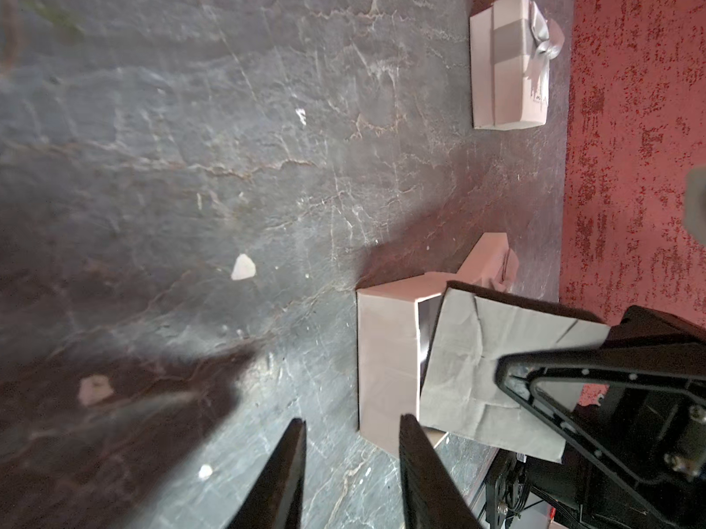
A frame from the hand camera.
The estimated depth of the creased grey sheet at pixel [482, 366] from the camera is 139 mm.
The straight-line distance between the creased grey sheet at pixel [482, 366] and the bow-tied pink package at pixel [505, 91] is 180 mm.
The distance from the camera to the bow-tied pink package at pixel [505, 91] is 210 mm.
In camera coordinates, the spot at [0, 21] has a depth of 61 mm.
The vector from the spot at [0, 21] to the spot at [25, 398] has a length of 76 mm.
